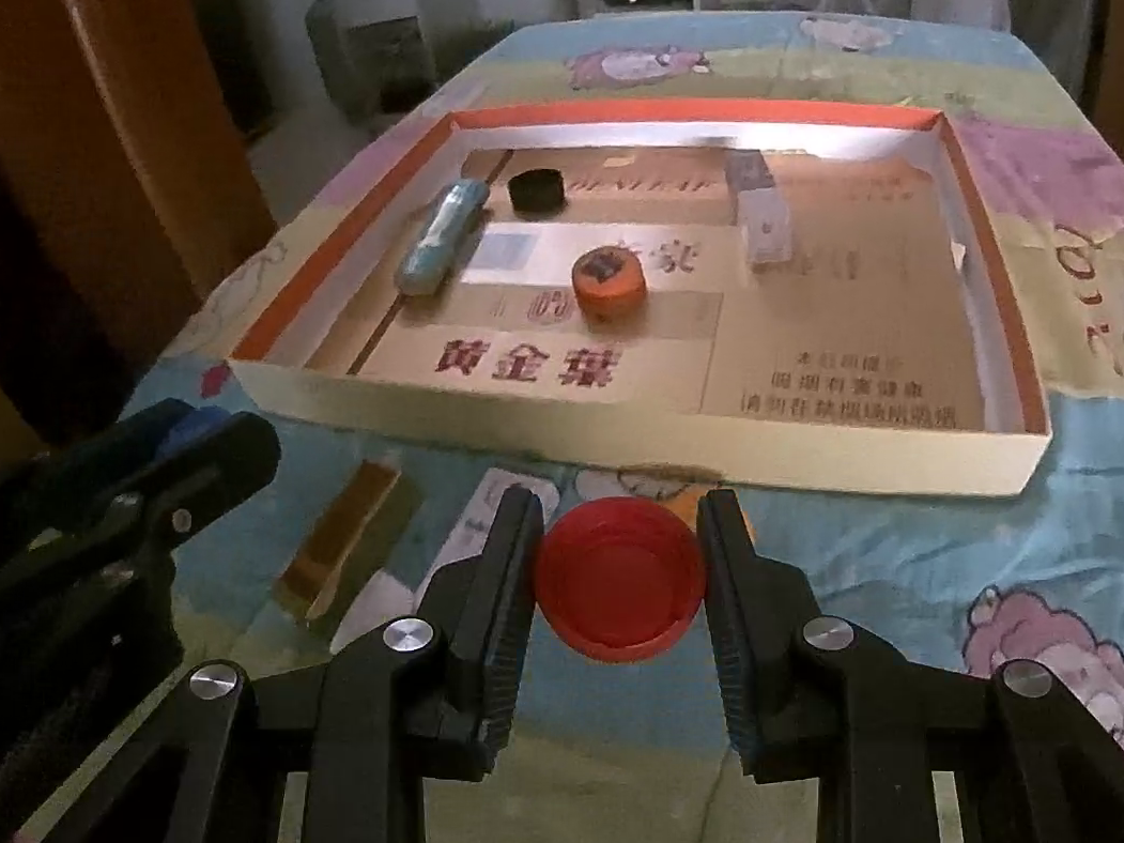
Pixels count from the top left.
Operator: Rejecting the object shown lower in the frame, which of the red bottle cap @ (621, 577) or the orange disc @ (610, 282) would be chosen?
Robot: the orange disc
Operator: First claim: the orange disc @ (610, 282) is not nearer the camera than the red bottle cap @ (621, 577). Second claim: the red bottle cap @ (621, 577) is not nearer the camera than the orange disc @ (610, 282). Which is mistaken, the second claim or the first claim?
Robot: the second claim
